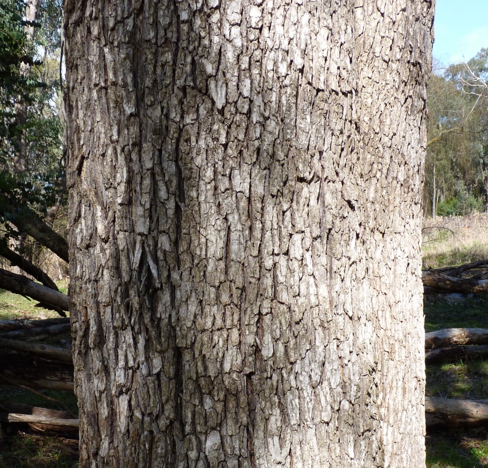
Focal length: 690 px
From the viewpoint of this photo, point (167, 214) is 401 centimeters away.
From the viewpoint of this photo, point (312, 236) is 402 centimeters away.
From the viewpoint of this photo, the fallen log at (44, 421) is 494 centimeters away.
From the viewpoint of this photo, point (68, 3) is 404 centimeters away.
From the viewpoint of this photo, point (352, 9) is 405 centimeters away.
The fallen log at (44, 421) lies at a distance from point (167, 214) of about 199 centimeters.
